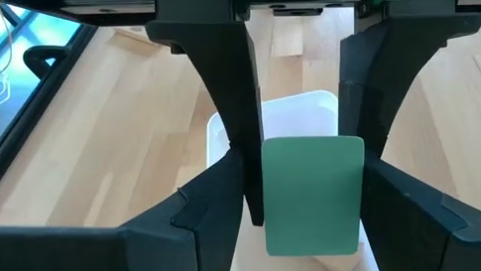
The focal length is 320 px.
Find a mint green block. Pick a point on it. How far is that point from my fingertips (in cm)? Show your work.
Where the fingertips would meet: pixel (298, 170), depth ≈ 11.0 cm
Mint green block: pixel (312, 193), depth ≈ 10.1 cm
Forward = object depth - fingertip depth = 10.1 - 11.0 = -0.9 cm
Right of the fingertips ≈ 0.4 cm
Down from the fingertips ≈ 0.6 cm
Distance = sqrt(forward^2 + right^2 + down^2) = sqrt((-0.9)^2 + 0.4^2 + 0.6^2) = 1.2 cm
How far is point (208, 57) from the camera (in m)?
0.107
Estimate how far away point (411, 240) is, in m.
0.071
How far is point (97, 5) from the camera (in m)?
0.110
